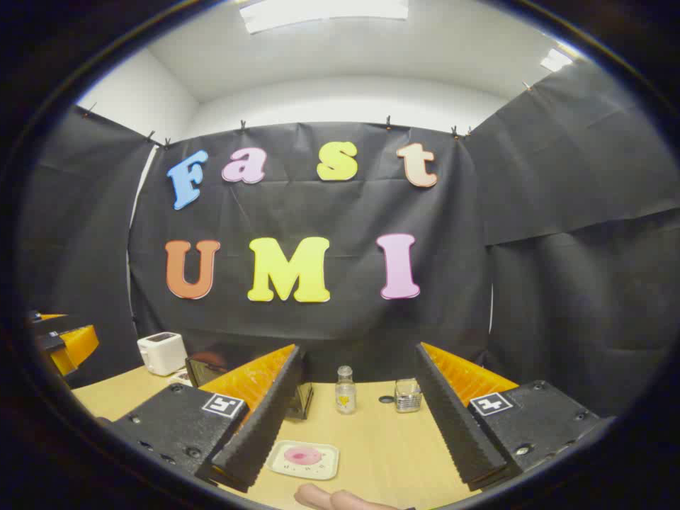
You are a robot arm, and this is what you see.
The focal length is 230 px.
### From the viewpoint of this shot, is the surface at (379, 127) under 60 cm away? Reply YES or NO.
NO

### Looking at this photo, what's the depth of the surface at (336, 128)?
107.5 cm

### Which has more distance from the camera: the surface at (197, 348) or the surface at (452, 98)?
the surface at (452, 98)

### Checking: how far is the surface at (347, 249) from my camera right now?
93.6 cm

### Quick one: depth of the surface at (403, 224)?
95.5 cm

